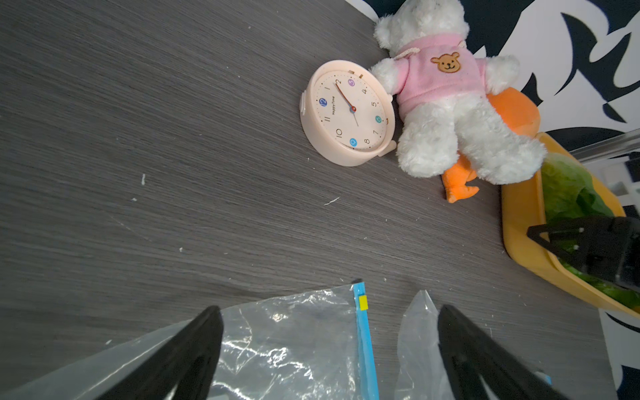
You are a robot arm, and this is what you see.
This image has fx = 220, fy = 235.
forward gap from the fingertips along the approach axis to the yellow tray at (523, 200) = 0.263 meters.
the yellow tray left/right of gripper = Right.
